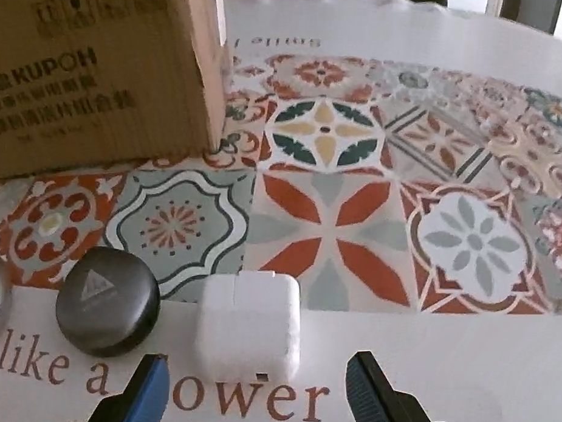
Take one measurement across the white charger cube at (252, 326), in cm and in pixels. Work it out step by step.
Actual span: about 4.3 cm
Edges: (196, 326), (300, 327)
Apparent span = sqrt((300 - 196)^2 + (327 - 326)^2) = 104 px
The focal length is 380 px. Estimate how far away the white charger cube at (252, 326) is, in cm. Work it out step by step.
Distance = focal length * actual span / apparent span = 380 * 4.3 / 104 = 15.7 cm
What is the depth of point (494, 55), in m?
0.360
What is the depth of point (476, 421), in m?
0.141
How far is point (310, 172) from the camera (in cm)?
23.8
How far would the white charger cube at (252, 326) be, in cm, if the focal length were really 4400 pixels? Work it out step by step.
Distance = focal length * actual span / apparent span = 4400 * 4.3 / 104 = 181.9 cm
